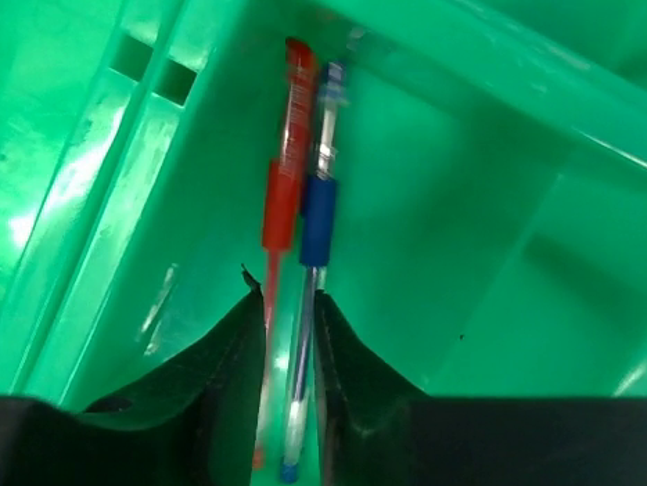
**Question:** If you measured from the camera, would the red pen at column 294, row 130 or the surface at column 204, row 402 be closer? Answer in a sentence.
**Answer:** The surface at column 204, row 402 is closer.

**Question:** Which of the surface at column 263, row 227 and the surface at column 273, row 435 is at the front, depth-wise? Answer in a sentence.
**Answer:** The surface at column 263, row 227 is closer to the camera.

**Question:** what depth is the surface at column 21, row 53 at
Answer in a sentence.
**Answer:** The camera is 17.1 centimeters from the surface at column 21, row 53.

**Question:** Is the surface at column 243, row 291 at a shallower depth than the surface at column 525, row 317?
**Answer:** no

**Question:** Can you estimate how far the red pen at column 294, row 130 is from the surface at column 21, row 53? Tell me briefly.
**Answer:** Just about 9.6 centimeters.

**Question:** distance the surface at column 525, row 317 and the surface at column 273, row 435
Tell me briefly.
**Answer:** Looks like 9.8 centimeters.

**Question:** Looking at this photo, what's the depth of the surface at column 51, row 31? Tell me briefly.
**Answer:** 16.9 centimeters or so.

